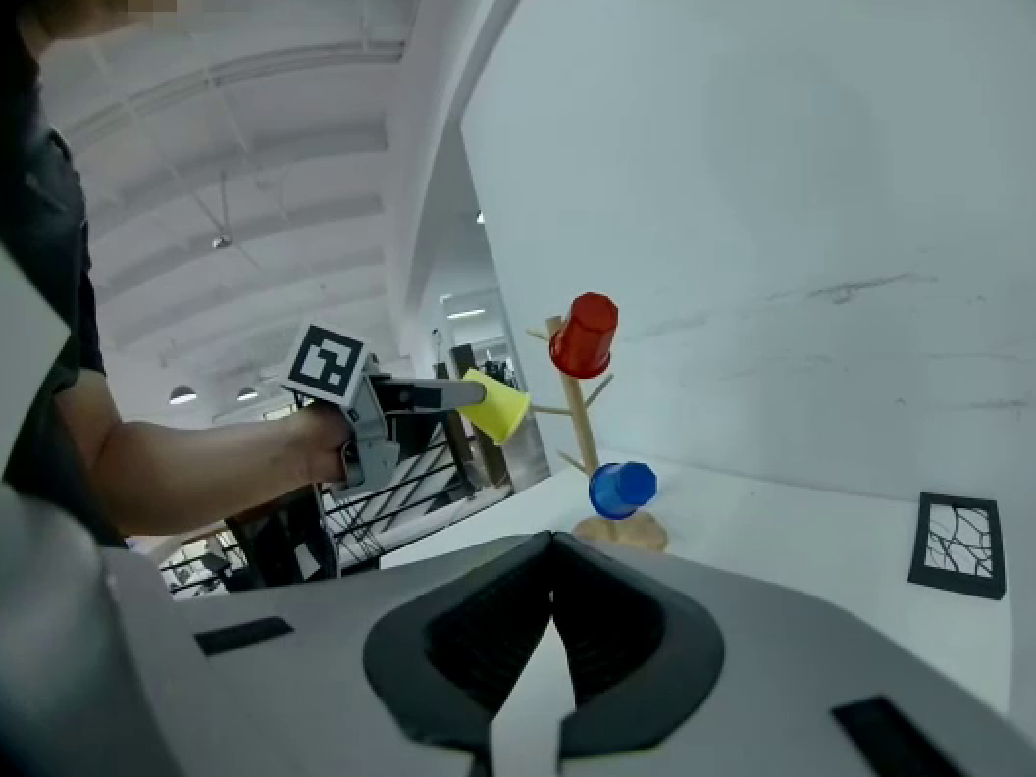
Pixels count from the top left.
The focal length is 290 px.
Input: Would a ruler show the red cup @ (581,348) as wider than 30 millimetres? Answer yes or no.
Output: yes
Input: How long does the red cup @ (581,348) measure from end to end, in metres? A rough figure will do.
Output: 0.10 metres
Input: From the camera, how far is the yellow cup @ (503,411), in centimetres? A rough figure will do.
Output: 33 centimetres
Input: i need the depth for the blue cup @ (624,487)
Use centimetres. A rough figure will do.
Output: 32 centimetres
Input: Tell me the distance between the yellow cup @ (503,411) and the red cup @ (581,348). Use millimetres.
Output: 111 millimetres
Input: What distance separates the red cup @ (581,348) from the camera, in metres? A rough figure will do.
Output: 0.30 metres
